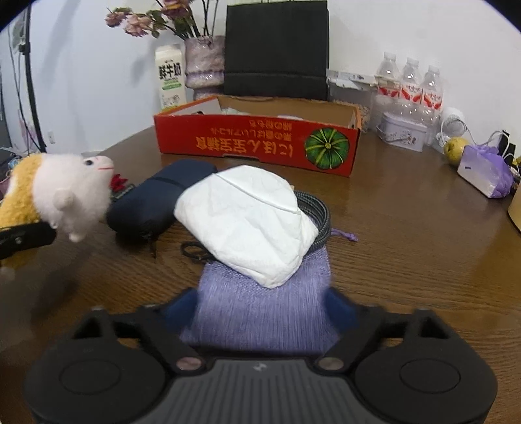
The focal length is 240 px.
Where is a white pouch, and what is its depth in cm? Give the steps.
Pixel: (247, 221)
Edge pixels: (225, 264), (278, 175)
Size in the image = √((278 - 225)² + (264 - 175)²) = 104 px
Actual size ≈ 7.9 cm
Distance = focal length × actual size / size in the image = 240 × 7.9 / 104 = 18.2 cm
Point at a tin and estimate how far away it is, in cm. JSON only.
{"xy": [403, 130], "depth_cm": 42.6}
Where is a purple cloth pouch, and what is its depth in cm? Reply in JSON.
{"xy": [260, 306], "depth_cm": 15.2}
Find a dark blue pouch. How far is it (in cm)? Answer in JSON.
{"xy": [156, 199], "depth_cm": 21.1}
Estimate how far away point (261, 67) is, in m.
0.469
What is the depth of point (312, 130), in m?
0.282
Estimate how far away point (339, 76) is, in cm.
43.4
